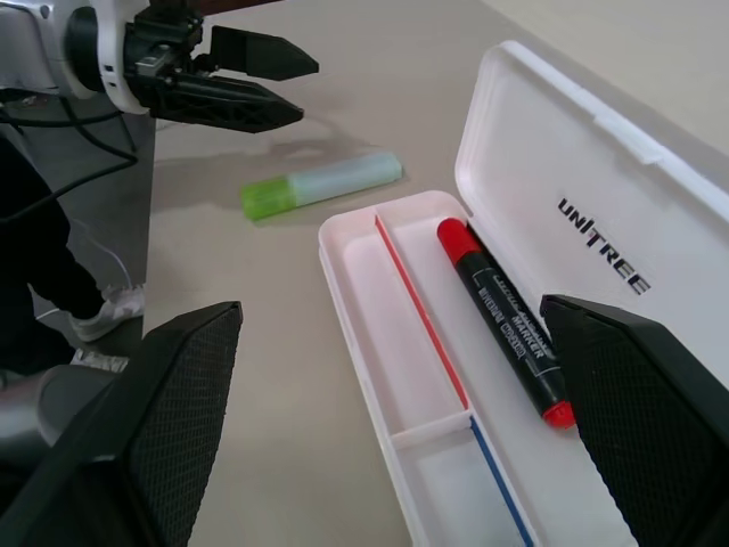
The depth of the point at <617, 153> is 16.3 cm.
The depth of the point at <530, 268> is 22.2 cm.
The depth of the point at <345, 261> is 26.7 cm.
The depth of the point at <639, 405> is 7.0 cm.
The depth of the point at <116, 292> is 118.2 cm.
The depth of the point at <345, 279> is 25.9 cm.
